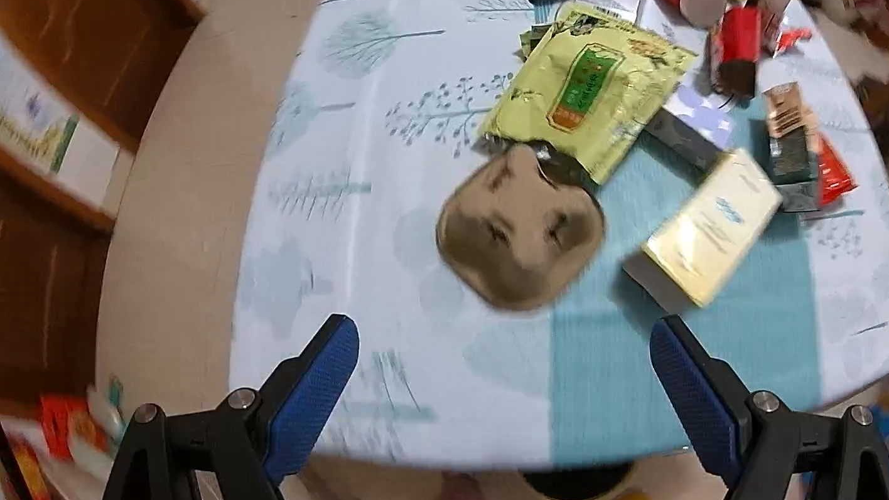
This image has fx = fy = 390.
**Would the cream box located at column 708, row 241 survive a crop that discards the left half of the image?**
yes

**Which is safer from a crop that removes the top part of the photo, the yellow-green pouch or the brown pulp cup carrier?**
the brown pulp cup carrier

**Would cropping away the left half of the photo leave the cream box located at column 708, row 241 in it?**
yes

